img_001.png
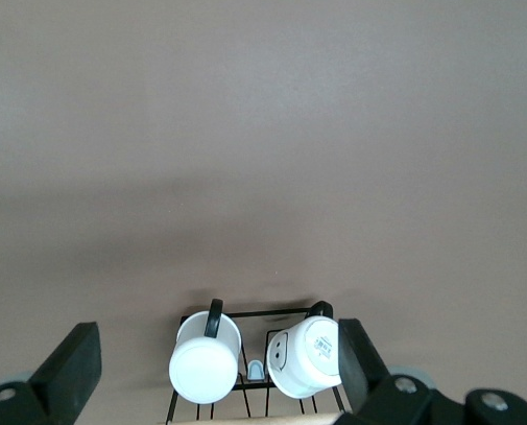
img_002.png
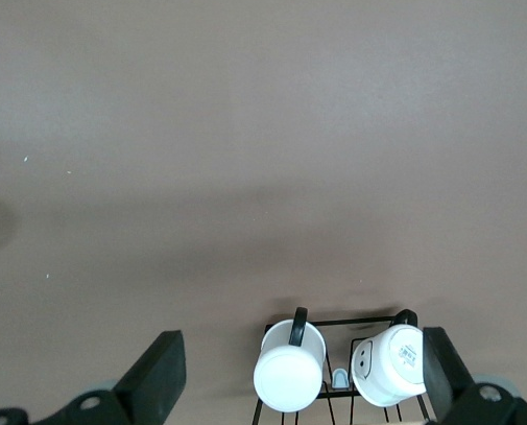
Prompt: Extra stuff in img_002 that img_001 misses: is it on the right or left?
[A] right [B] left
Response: [B]

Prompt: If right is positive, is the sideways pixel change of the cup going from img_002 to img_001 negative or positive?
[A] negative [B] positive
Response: [A]

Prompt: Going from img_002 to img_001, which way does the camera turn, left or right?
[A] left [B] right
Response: [B]

